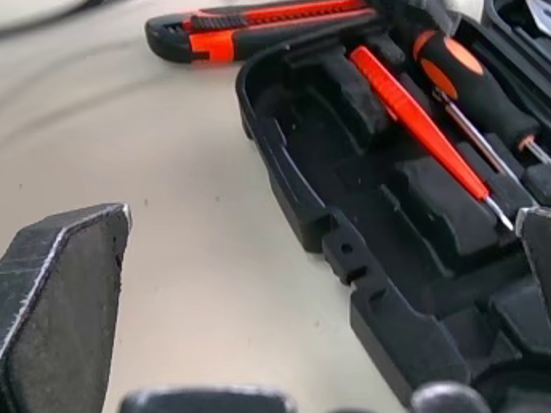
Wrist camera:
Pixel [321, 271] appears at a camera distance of 24.8 centimeters.
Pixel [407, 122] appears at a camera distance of 27.5 centimeters.
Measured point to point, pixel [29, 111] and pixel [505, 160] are 22.4 centimeters apart.
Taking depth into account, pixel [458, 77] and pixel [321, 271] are 11.9 centimeters apart.
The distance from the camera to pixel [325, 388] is 21.6 centimeters.
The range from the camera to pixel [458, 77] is 29.2 centimeters.
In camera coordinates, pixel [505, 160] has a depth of 26.4 centimeters.
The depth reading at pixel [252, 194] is 27.3 centimeters.
